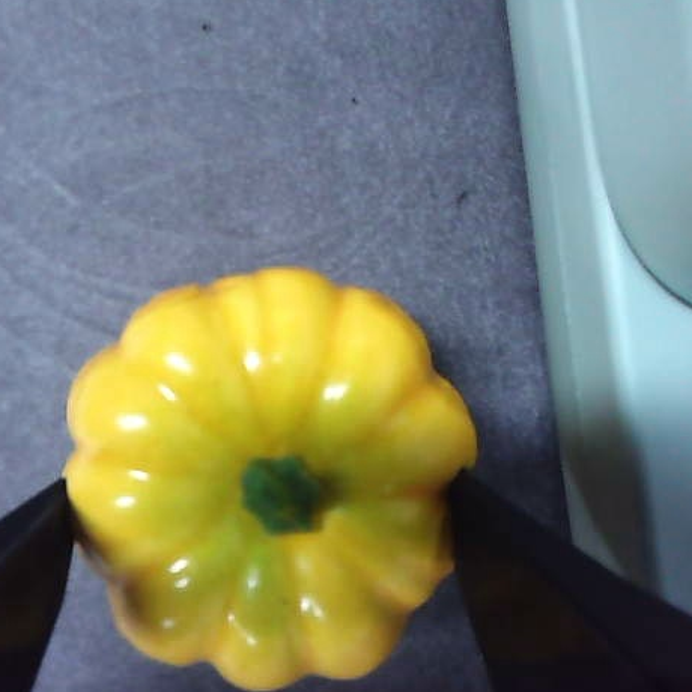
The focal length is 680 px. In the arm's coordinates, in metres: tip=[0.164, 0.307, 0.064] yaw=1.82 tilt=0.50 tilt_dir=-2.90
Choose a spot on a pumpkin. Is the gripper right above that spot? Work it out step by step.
Pumpkin: at (268, 467)
Where the gripper would land: (264, 500)
Offset right in the picture ≈ 0.001 m
Offset up in the picture ≈ 0.006 m
Picture right, in the arm's axes = (cos(yaw), sin(yaw)) = (cos(1.82), sin(1.82)) = (-0.247, 0.969)
Picture up, in the arm's axes = (-sin(yaw), cos(yaw)) = (-0.969, -0.247)
Move = offset right × picture right + offset up × picture up = 0.001 × (-0.247, 0.969) + 0.006 × (-0.969, -0.247) = (-0.006, -0.001) m
Target = tip + move = (0.164, 0.307) + (-0.006, -0.001) = (0.158, 0.306) m
Distance to move = √((-0.006)² + (-0.001)²) = 0.006 m
Lined up (within 0.02 m)? 0.006 < 0.02, so yes
